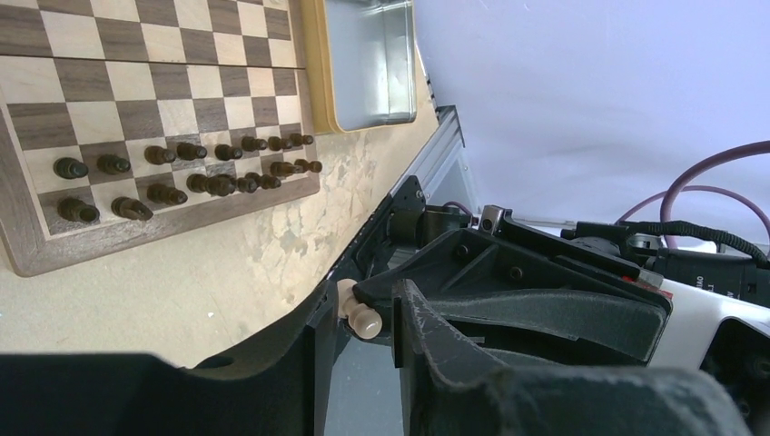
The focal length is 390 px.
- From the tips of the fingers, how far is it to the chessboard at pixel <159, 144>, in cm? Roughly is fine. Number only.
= 27
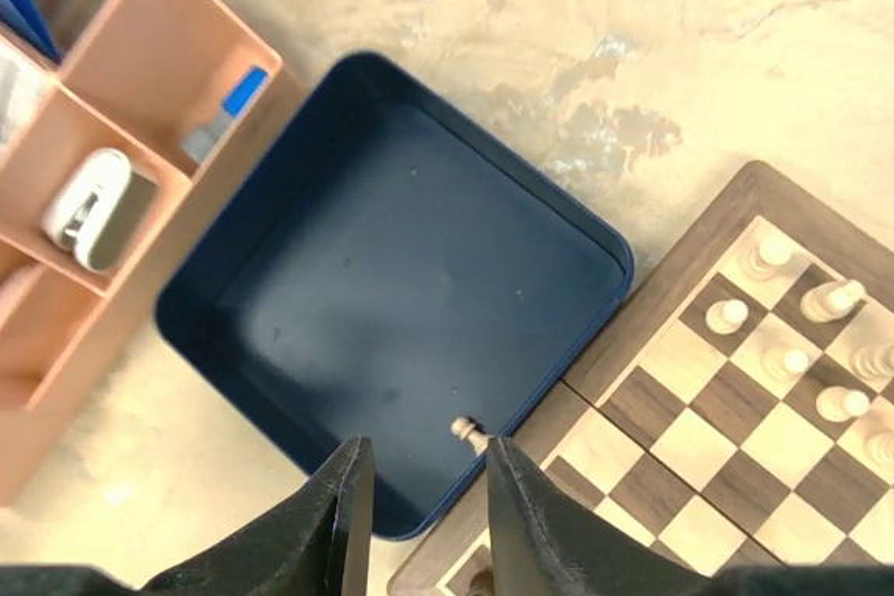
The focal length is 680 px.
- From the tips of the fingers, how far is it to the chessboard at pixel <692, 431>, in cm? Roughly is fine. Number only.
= 22
